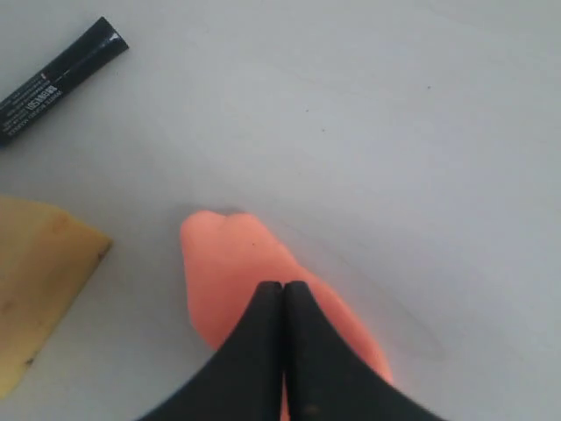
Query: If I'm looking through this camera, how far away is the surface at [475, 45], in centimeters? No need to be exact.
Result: It's 17 cm away.
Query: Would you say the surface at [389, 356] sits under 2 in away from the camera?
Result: no
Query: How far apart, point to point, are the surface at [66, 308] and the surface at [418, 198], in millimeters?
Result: 136 mm or so.
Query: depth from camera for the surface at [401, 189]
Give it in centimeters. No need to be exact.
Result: About 15 cm.
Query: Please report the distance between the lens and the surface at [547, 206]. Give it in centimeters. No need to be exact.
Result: The surface at [547, 206] sits about 14 cm away.
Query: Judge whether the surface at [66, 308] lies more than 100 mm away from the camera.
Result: yes
